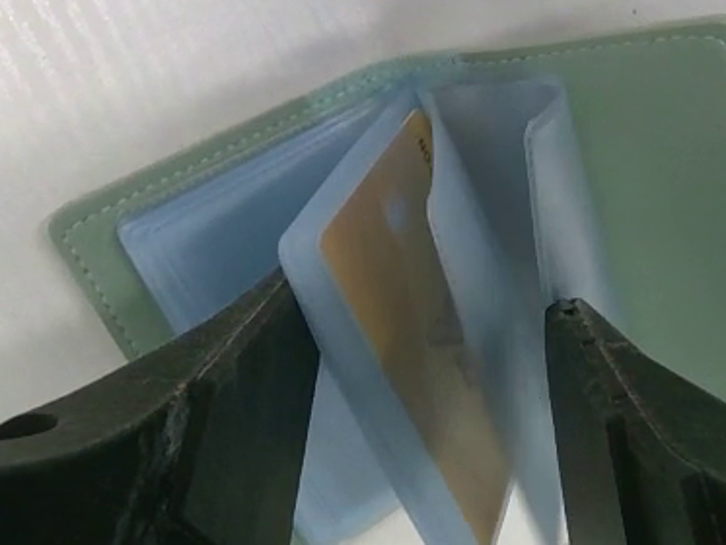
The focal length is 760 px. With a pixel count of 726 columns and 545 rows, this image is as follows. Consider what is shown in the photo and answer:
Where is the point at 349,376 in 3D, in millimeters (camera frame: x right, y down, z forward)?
(-2, 17, 132)

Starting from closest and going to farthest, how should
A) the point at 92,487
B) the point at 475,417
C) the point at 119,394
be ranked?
the point at 92,487
the point at 119,394
the point at 475,417

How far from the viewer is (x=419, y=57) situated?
0.174 metres

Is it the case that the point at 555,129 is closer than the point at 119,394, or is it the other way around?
the point at 119,394

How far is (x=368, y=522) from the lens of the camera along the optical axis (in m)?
0.201

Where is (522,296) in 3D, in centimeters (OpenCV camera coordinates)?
(3.2, 0.5, 15.1)

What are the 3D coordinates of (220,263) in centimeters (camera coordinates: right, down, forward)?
(-2.9, -0.2, 16.5)

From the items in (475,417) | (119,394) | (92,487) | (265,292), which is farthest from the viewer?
(475,417)

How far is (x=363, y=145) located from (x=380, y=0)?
3.9 centimetres

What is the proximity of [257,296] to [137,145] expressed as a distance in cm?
5.0

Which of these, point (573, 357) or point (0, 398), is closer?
point (573, 357)

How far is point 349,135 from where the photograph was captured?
0.165 m

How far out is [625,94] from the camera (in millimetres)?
135

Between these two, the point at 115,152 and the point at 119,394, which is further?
the point at 115,152

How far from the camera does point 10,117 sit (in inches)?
5.94

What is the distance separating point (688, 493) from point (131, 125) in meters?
0.132

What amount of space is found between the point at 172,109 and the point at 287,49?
2.7 centimetres

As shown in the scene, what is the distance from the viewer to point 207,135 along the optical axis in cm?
16.4

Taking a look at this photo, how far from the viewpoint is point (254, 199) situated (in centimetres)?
16.3

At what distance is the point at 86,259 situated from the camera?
0.161 metres

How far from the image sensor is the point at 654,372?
0.322ft

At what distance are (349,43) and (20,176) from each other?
0.071m

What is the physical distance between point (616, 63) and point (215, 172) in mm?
83
